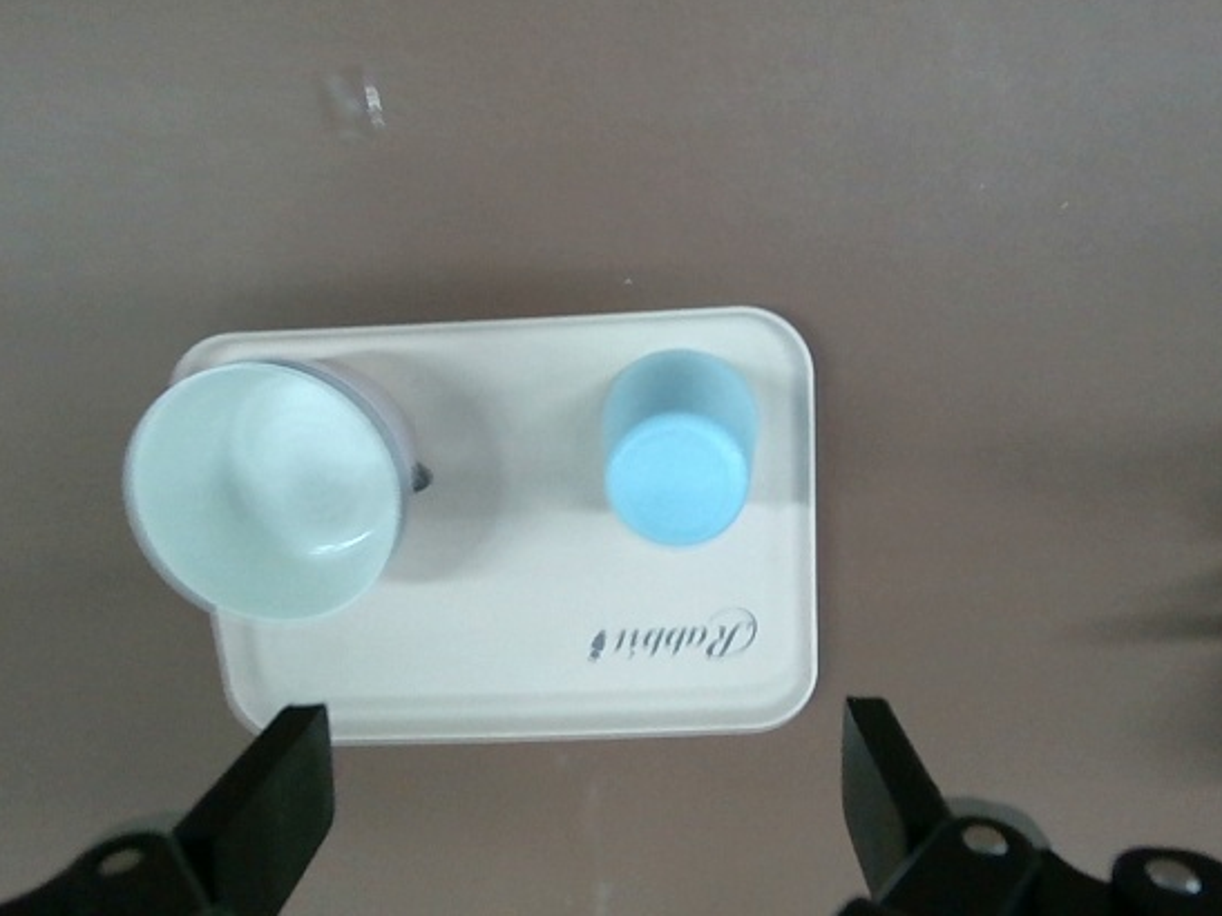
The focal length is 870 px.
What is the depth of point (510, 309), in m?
0.41
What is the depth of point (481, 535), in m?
0.44
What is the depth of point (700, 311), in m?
0.41
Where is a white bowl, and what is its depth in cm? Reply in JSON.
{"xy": [264, 492], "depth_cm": 41.9}
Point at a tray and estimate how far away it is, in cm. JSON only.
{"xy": [528, 660], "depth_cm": 45.3}
